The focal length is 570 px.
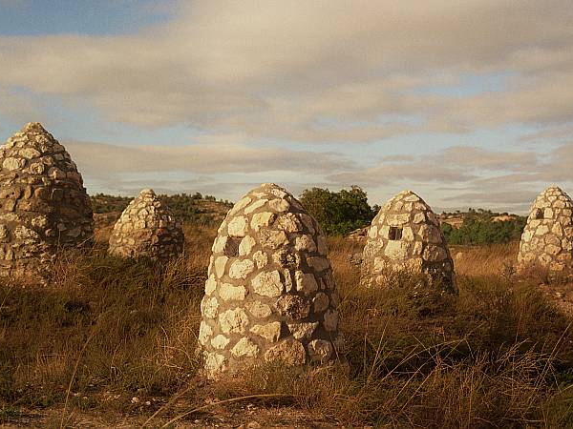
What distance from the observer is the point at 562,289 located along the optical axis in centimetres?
1239

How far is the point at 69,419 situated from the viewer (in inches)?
166

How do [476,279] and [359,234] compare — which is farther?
[359,234]

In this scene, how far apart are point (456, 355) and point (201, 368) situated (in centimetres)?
301

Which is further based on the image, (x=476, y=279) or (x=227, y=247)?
(x=476, y=279)

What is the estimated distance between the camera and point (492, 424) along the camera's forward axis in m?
4.68

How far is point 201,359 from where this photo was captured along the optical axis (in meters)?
5.17

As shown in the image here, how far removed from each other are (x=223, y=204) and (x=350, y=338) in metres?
33.9

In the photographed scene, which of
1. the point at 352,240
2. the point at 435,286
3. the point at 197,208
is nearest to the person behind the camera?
the point at 435,286

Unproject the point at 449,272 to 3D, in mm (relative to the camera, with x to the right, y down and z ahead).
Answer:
(2585, 918, 9009)

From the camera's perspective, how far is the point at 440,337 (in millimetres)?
6637

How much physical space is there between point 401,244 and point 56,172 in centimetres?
572

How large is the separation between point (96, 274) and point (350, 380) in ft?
18.9

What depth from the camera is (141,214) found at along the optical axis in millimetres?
11259

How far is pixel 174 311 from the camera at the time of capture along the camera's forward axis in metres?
7.76

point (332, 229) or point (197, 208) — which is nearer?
point (332, 229)

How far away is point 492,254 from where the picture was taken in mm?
17602

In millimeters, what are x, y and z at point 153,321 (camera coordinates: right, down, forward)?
(-1743, 1407, 7464)

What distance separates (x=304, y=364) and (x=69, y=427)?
1.84m

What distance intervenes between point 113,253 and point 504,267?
9.42 meters

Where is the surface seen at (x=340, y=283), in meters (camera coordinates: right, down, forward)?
(0.86, 1.10, 9.06)

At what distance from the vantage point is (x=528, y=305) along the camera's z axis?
874cm

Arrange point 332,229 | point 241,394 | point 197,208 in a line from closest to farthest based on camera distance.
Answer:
point 241,394 → point 332,229 → point 197,208
